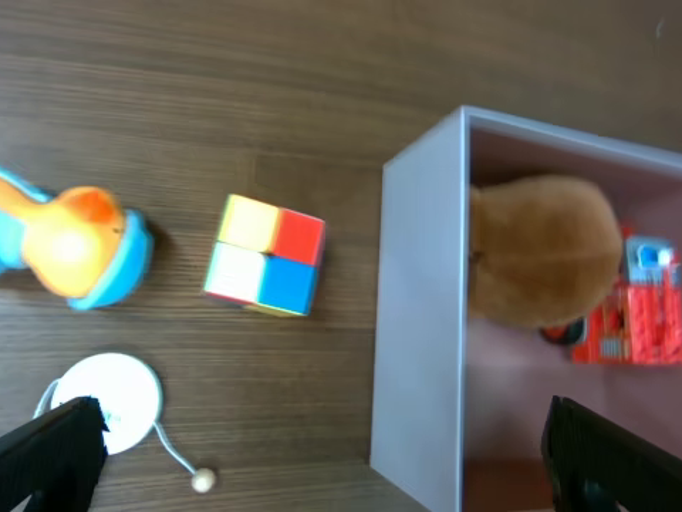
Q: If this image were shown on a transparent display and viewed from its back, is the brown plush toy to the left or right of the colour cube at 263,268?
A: Left.
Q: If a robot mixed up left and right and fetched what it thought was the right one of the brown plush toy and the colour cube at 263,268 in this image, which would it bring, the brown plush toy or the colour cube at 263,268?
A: The colour cube.
